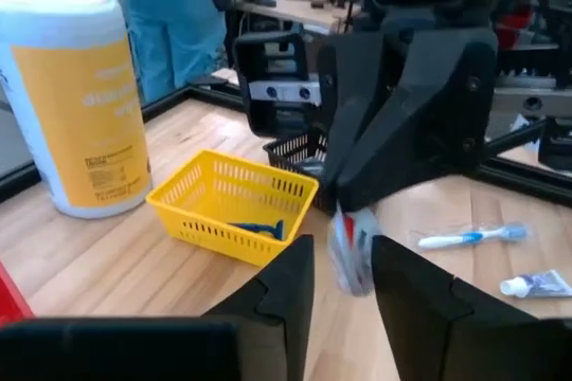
Q1. Gripper vs the red basket at (0, 307) in the camera picture: move up or move down to point straight at it?
A1. The answer is down.

Q2. How far from the tips of my gripper is the toothbrush at (512, 232), in inches? No need to be exact.
A2. I'd put it at 16 inches.

Q3. Quick one: depth of the red basket at (0, 307), in inches? No need to be exact.
A3. Approximately 10 inches.

Q4. How far to the side of the end effector does the red basket at (0, 307) lie, in inches? No need to be exact.
A4. 10 inches to the left, approximately.

